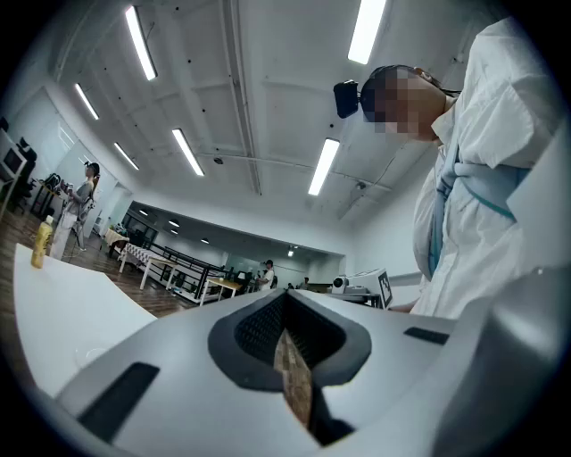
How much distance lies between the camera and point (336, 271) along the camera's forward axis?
3.76m

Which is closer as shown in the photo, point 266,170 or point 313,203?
point 266,170

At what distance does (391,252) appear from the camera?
78.47 inches

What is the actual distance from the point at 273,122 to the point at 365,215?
2843mm

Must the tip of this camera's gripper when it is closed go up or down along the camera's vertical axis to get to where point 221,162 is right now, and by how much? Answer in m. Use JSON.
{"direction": "up", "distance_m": 1.174}

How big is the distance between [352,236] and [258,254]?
131.23 inches

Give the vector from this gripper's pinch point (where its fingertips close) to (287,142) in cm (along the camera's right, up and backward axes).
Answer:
(3.4, 157.9, -211.5)

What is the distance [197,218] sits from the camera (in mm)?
3373

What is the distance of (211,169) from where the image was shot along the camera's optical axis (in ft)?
10.72

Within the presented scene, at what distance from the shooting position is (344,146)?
1.97m

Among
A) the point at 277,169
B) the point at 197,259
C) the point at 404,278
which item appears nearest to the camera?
the point at 404,278

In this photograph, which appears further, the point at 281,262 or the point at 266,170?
the point at 281,262

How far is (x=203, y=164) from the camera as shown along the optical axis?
3.16 m

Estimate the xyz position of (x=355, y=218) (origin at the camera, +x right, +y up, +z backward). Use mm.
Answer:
(1907, 215, -3430)

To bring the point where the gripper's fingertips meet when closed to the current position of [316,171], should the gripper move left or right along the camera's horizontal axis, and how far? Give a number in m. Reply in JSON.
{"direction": "right", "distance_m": 0.453}

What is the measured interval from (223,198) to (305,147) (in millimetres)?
2644

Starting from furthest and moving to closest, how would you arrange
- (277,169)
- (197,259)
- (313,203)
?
(197,259)
(313,203)
(277,169)

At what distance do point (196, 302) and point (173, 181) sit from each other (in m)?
3.99

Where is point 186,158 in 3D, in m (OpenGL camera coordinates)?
(-2.733, 1.866, -2.990)

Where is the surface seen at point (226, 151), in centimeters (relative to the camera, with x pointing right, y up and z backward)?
(-134.1, 169.8, -268.6)

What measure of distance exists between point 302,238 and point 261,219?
3.857 ft

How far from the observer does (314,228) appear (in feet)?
11.36

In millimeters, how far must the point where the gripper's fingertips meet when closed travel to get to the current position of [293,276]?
5081

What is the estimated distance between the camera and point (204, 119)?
1.99 metres

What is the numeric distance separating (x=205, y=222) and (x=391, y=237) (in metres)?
4.29

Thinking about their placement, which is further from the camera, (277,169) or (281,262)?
(281,262)

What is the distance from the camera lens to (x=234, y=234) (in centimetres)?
508.6
